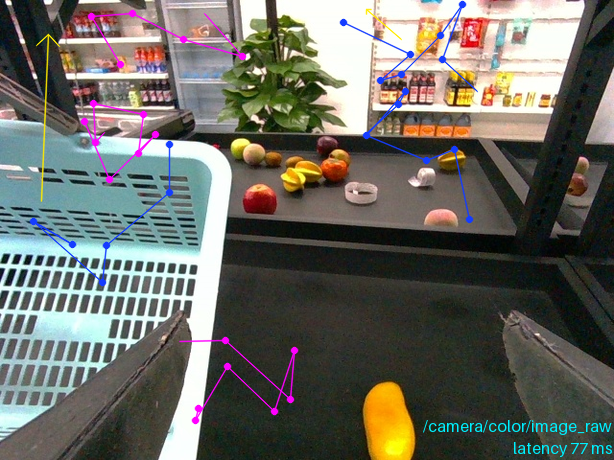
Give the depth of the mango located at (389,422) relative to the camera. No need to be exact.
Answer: About 19 inches.
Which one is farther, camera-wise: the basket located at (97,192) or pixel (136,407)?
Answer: The basket located at (97,192) is further.
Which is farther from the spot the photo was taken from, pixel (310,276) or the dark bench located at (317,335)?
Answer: That's pixel (310,276).
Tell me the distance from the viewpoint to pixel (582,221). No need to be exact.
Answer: 38 inches from the camera.
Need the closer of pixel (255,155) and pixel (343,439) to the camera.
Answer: Pixel (343,439) is closest.
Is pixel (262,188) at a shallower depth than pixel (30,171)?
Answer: No
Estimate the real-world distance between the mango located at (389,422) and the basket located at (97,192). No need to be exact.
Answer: That's roughly 17 inches.
